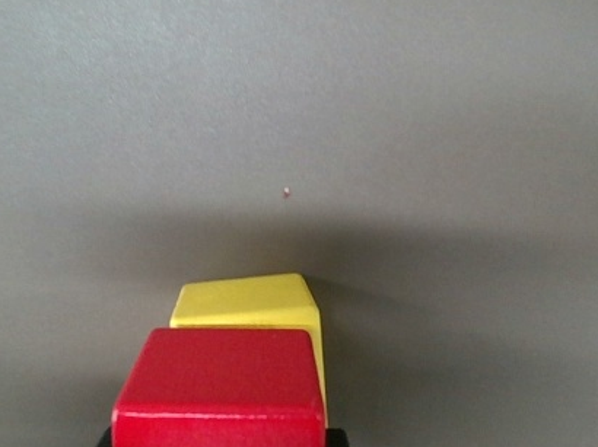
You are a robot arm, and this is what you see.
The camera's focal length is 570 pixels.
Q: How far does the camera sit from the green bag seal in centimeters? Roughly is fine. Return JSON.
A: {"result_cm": null}
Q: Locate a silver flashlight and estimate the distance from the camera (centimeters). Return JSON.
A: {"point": null, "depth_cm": null}
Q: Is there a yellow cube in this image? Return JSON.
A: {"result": true}
